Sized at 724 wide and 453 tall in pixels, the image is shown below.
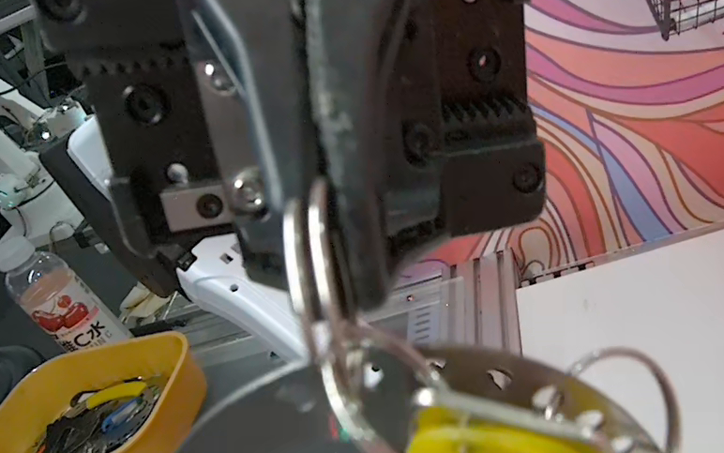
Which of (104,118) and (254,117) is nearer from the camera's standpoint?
(254,117)

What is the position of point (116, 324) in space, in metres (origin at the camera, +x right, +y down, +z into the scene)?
(-0.306, 0.121, 0.908)

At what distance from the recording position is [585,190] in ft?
2.28

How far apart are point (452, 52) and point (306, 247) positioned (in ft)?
0.34

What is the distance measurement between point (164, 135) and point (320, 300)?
0.332 ft

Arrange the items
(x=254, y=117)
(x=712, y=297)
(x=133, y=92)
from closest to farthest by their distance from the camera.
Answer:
(x=254, y=117), (x=133, y=92), (x=712, y=297)

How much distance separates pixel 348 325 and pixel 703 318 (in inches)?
23.06

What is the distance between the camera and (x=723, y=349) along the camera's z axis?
20.31 inches

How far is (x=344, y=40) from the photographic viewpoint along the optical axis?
0.294 ft

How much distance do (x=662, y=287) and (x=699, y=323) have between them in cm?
5.9

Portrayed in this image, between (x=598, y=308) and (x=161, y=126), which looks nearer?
(x=161, y=126)

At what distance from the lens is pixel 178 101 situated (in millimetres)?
155

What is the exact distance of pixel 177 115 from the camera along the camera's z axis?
15.7cm

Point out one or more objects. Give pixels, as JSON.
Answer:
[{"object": "small ring", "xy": [317, 251]}]

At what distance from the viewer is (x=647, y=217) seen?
69.9cm

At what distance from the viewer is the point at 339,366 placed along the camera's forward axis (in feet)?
0.22

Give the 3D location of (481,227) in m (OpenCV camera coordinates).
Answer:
(0.030, 0.000, 0.155)

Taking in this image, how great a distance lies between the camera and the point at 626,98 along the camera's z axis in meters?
0.63
